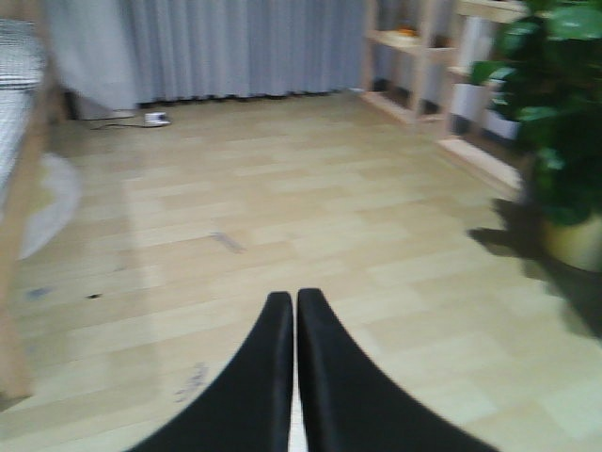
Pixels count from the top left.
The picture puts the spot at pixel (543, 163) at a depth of 1.44 m.
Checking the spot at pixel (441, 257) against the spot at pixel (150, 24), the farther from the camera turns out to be the spot at pixel (150, 24).
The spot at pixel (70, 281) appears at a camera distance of 1.54 m.
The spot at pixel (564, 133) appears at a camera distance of 1.41 m.
